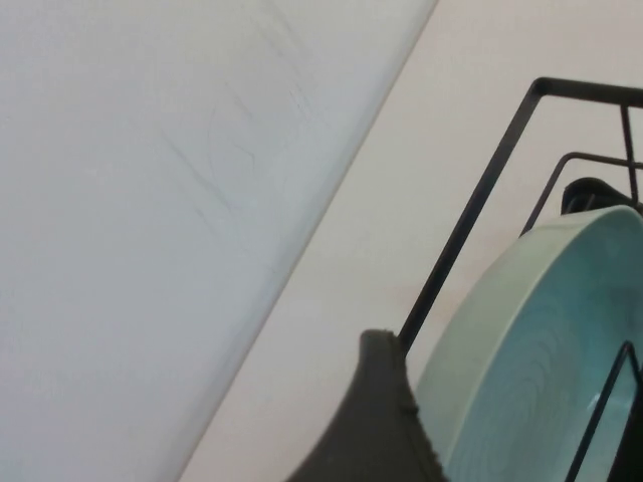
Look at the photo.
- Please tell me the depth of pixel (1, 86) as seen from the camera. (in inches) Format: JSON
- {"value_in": 13.5}
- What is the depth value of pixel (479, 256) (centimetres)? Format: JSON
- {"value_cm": 43.7}
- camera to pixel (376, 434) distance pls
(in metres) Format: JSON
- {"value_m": 0.075}
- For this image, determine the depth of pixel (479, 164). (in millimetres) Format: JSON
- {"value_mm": 472}
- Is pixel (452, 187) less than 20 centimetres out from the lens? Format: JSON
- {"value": false}
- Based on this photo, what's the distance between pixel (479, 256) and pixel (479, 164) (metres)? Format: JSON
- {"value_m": 0.079}
